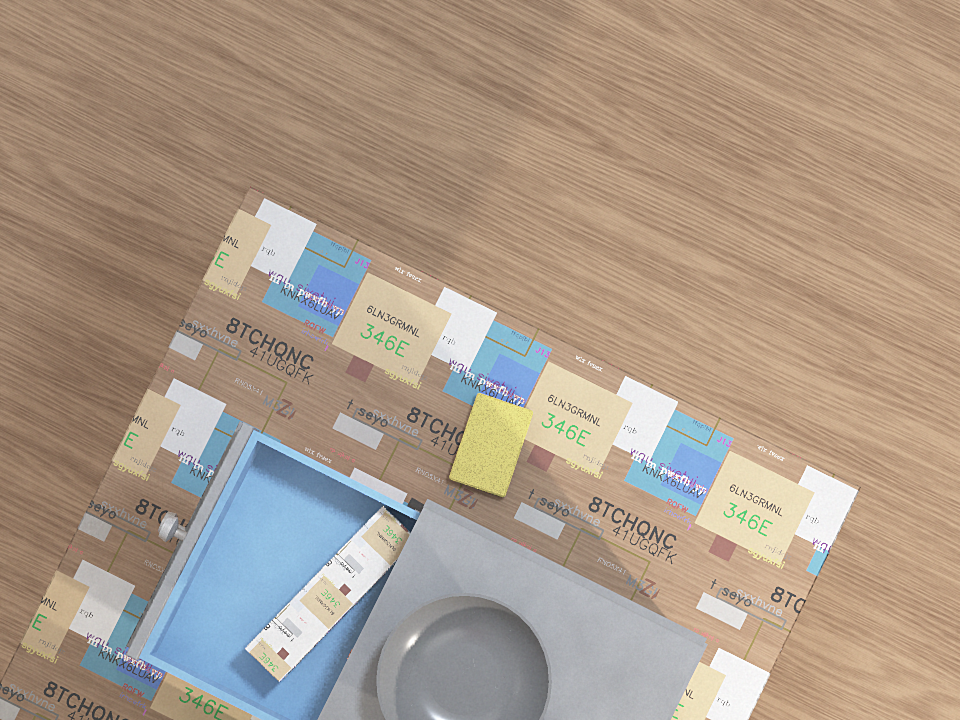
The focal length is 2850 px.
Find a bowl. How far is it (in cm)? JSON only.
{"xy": [464, 663], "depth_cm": 283.1}
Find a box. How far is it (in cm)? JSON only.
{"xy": [330, 594], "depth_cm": 289.1}
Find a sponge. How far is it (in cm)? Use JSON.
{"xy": [491, 445], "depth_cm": 330.3}
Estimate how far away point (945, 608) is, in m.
4.007
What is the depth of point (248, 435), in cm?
286.2
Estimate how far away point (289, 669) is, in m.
2.886
